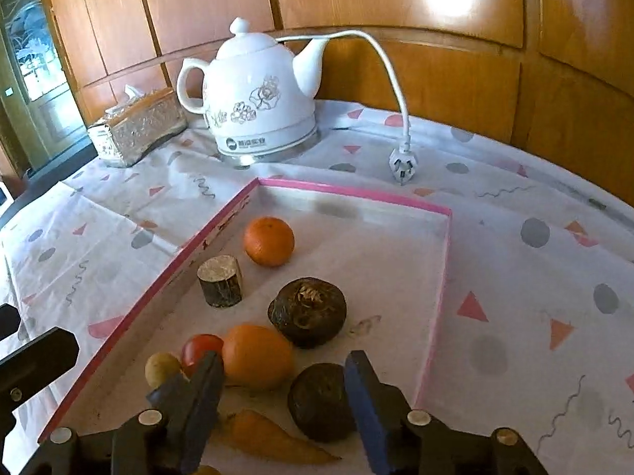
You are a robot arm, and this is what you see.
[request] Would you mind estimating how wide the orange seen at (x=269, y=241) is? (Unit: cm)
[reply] 3.9
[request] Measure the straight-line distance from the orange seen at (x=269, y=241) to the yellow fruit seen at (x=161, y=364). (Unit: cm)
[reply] 11.5
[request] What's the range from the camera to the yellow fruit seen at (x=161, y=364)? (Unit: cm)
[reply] 17.6
